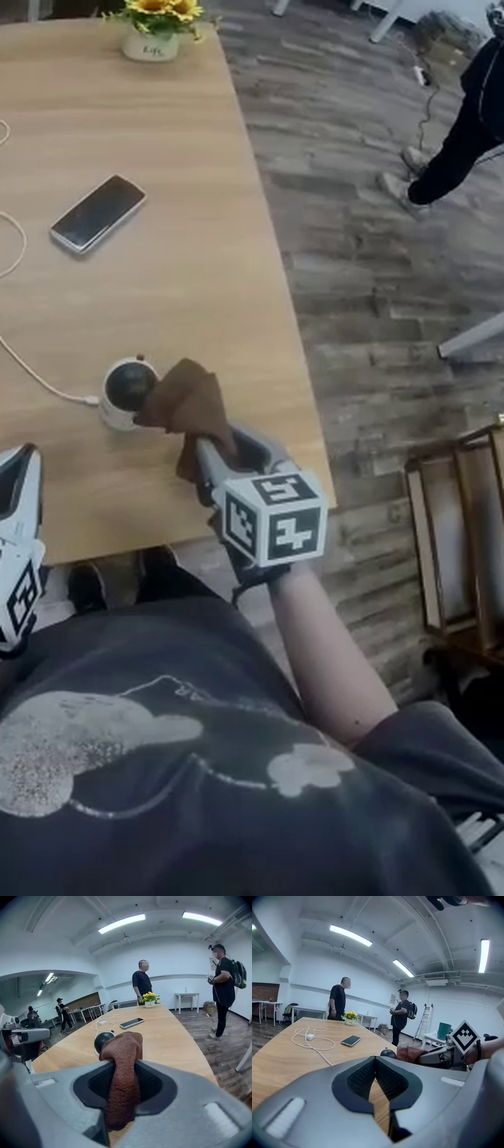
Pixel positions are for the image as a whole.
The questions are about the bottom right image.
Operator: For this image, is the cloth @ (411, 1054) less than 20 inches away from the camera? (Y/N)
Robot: Y
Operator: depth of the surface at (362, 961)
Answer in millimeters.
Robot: It's 2707 millimeters away.
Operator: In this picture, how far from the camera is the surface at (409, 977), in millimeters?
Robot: Its depth is about 3512 millimeters.
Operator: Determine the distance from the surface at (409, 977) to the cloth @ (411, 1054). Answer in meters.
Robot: ~4.403 meters
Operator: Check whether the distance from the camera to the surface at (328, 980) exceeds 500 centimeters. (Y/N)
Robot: N
